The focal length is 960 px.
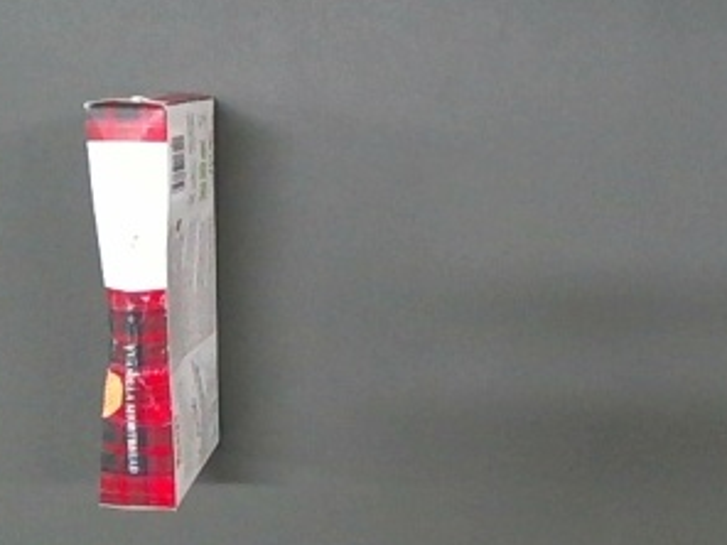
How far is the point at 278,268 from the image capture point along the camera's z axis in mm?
547

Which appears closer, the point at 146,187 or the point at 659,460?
the point at 146,187

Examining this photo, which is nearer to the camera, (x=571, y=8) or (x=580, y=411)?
(x=571, y=8)

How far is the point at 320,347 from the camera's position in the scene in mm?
554

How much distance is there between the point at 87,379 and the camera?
1.885ft

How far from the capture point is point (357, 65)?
0.522 metres

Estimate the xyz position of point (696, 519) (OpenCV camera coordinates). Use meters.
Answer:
(0.201, 0.149, 0.558)

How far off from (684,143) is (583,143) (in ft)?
0.185

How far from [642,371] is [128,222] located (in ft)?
0.976

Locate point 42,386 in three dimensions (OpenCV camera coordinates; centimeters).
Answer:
(-18.4, 6.6, 56.8)

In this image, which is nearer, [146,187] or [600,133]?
[146,187]

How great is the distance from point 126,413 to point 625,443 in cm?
28.2

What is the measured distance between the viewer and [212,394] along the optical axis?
1.790 ft

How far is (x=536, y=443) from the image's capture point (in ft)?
1.826

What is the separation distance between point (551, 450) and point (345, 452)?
0.122 meters

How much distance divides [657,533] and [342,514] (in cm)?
19.1

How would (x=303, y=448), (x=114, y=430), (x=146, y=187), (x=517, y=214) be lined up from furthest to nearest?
(x=303, y=448) > (x=517, y=214) > (x=114, y=430) > (x=146, y=187)

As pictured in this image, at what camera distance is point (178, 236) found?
0.470 metres

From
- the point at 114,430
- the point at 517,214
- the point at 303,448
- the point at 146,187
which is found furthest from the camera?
the point at 303,448

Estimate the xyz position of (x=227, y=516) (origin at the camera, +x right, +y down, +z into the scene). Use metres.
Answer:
(-0.080, 0.146, 0.576)

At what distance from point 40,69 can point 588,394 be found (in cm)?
35.6

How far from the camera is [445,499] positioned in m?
0.566

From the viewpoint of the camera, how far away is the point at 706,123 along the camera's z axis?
1.689 ft
